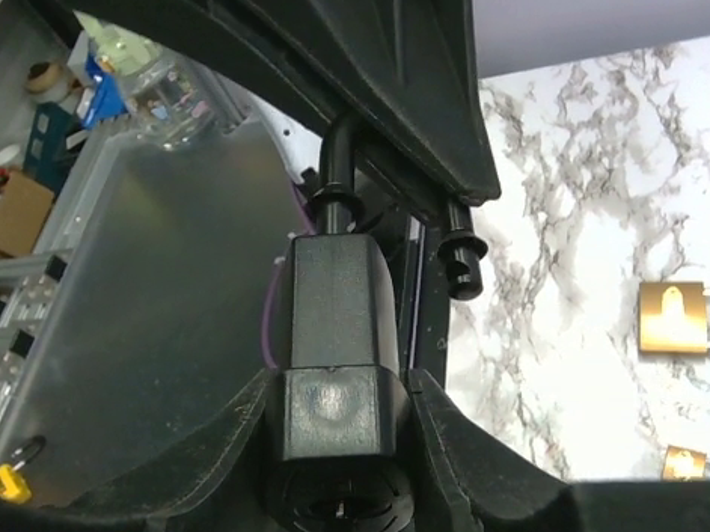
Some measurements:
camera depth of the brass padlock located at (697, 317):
46.9 centimeters
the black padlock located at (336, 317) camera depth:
10.8 centimeters
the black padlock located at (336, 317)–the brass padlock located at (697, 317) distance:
45.9 centimeters
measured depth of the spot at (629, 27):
69.4 centimeters
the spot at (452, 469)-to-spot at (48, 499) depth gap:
53.3 centimeters
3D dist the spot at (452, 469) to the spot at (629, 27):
74.9 centimeters
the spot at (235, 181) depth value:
80.5 centimeters
